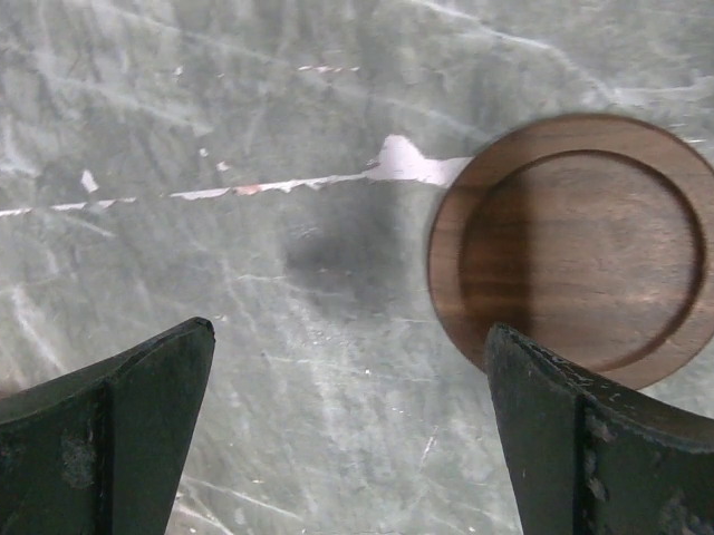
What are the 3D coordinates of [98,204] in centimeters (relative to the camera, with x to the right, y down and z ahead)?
(-10.3, -2.5, 19.3)

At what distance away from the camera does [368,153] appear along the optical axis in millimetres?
160

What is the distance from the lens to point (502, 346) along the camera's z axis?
12.9 cm

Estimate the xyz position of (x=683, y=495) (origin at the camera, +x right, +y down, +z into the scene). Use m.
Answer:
(0.038, 0.027, 0.055)

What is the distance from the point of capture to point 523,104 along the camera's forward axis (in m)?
0.143

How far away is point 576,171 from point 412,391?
94mm

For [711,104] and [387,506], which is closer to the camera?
[711,104]

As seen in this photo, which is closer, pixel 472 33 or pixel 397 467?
pixel 472 33

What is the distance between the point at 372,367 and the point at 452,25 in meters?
0.118

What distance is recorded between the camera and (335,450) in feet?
0.633

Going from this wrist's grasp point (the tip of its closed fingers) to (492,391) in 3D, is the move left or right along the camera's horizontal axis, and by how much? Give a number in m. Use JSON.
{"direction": "right", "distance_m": 0.043}

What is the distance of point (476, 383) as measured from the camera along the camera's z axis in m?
0.170

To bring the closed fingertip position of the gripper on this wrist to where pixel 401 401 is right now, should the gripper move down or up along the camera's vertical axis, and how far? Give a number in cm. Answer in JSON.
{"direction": "down", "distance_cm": 3.2}

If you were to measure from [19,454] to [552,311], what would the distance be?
139 millimetres

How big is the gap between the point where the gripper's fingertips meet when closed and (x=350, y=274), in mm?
28

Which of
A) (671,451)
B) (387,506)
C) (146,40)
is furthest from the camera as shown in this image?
(387,506)

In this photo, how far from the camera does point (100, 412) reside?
8.8 cm

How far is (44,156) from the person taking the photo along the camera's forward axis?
7.66 inches

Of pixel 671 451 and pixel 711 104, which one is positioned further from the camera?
pixel 711 104

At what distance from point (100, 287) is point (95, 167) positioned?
5.0 cm

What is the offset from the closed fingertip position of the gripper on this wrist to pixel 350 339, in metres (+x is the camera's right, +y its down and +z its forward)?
(0.001, 0.008, 0.029)

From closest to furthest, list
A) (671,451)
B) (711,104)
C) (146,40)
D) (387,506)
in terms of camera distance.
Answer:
1. (671,451)
2. (711,104)
3. (146,40)
4. (387,506)

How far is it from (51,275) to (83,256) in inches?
0.83

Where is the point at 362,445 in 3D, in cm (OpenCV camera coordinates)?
(0.2, 7.0, 18.9)

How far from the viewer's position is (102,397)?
0.290 ft

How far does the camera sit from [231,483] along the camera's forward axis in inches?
8.34
